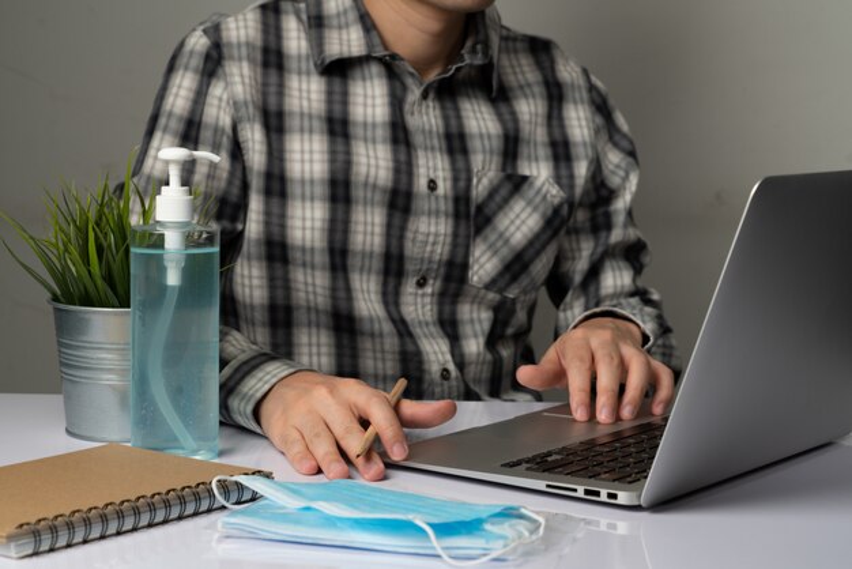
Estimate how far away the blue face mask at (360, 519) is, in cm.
125.6
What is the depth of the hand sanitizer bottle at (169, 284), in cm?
141.0
